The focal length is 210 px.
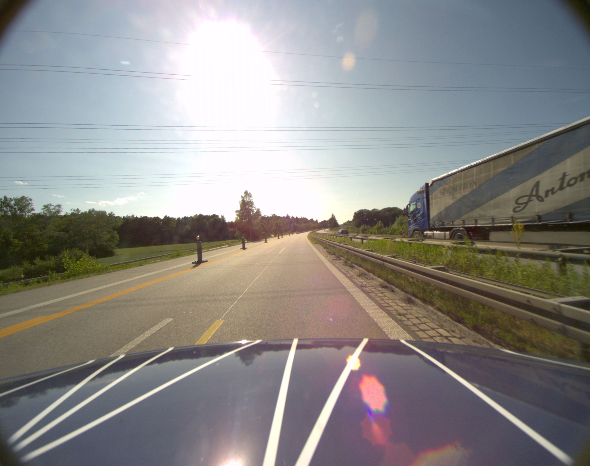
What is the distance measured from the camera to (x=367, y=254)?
7971mm

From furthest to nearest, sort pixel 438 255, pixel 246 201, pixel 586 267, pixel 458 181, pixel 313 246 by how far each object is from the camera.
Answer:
pixel 246 201, pixel 313 246, pixel 458 181, pixel 438 255, pixel 586 267

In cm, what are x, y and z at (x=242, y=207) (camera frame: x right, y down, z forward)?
(-1285, -660, 4919)

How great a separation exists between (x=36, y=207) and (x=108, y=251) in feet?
94.7

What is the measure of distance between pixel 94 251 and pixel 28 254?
14818mm

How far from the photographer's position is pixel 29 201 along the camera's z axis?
232ft

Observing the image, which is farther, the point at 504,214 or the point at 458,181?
the point at 458,181

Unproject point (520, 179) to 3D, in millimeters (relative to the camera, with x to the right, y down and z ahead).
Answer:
(7908, -1969, 7305)

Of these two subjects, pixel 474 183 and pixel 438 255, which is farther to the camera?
pixel 474 183

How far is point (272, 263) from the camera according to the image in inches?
441

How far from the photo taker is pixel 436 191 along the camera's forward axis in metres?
11.9

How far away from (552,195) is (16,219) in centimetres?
11932

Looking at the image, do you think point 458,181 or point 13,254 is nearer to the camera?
point 458,181

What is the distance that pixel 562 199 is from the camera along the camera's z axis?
617 centimetres

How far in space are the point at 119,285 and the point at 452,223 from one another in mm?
14797

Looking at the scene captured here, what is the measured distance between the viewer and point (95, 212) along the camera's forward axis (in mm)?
71136

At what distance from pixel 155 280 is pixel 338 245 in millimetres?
10256

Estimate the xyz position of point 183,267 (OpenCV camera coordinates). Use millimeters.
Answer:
(-5732, 1666, 10574)

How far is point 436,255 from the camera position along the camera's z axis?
477cm

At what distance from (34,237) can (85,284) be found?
107875mm

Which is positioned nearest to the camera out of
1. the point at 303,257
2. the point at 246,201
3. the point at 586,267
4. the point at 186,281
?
the point at 586,267

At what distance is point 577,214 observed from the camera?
230 inches

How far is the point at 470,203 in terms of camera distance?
31.0 feet
